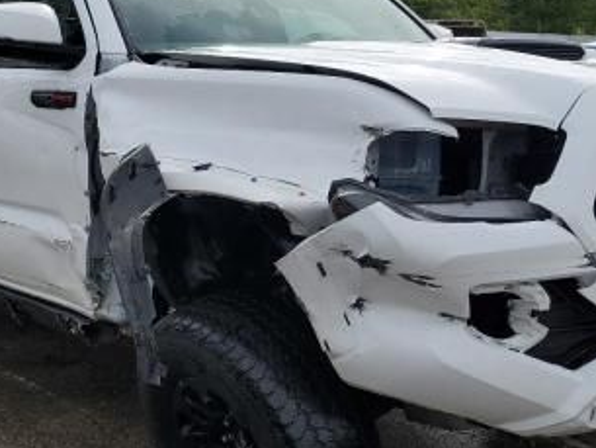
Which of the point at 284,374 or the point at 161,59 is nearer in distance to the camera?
the point at 284,374

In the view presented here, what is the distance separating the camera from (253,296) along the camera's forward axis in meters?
2.64

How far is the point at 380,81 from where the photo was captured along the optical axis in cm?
228

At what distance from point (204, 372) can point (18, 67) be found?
4.83 ft

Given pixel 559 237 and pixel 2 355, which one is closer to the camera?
pixel 559 237

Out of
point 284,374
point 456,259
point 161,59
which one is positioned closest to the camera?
point 456,259

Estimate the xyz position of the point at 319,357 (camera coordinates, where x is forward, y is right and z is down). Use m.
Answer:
(2.46, 0.06, 0.35)

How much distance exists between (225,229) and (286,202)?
1.87ft

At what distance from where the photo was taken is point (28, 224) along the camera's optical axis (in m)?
3.26

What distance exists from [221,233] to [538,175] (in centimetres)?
97

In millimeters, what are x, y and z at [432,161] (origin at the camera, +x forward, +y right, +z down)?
(2355, 336, -155)

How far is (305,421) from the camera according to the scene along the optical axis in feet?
7.61

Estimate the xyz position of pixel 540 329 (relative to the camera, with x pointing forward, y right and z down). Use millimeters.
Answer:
(2136, 549, 239)

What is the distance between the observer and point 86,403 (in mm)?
3938

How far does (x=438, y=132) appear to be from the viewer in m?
2.18

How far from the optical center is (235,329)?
2.47 metres

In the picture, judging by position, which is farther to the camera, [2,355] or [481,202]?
[2,355]

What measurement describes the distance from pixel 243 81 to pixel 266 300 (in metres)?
0.60

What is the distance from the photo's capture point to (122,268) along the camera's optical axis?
280 cm

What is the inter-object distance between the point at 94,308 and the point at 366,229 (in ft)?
4.23

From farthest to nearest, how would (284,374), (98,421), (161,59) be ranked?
(98,421)
(161,59)
(284,374)

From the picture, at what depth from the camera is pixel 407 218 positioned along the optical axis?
206cm

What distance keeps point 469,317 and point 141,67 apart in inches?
51.3
